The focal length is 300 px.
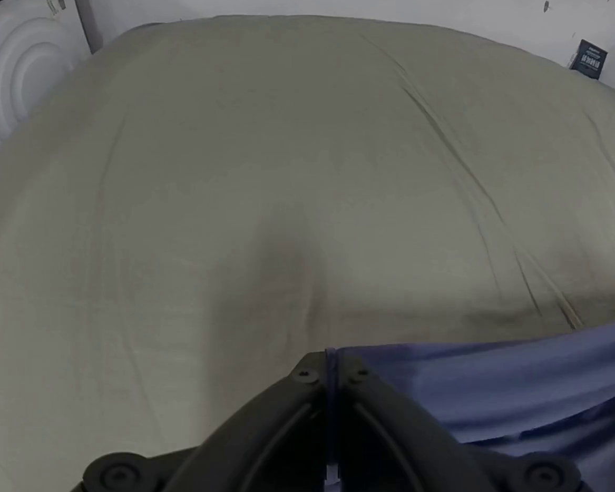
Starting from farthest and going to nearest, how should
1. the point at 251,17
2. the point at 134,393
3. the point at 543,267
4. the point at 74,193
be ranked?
the point at 251,17 > the point at 74,193 > the point at 543,267 > the point at 134,393

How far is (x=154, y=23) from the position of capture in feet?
2.350

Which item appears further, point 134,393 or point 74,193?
point 74,193

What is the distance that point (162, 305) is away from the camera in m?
0.242

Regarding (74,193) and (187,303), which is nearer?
(187,303)

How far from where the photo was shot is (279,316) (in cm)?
23.8

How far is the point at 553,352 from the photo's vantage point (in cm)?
12.3

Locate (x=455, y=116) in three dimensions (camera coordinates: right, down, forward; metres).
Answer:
(0.222, -0.194, 0.386)

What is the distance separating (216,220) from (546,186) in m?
0.415

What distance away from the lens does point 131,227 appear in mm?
284

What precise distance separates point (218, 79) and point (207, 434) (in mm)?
495

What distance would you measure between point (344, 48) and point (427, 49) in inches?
8.17

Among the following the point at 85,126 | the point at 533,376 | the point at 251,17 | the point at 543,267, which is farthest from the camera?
the point at 251,17

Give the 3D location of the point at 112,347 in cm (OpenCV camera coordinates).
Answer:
(-17.2, 9.1, 22.0)

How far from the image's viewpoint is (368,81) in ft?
1.421

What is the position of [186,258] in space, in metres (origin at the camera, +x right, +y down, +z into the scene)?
(-0.112, 0.013, 0.265)

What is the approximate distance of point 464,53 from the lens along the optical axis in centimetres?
55.1

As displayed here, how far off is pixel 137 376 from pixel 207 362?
0.065 metres

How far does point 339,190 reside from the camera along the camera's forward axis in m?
0.305

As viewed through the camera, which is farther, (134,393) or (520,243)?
(520,243)

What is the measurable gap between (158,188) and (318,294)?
0.216 meters

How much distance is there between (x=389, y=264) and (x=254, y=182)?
0.163 meters

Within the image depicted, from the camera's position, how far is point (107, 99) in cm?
43.2
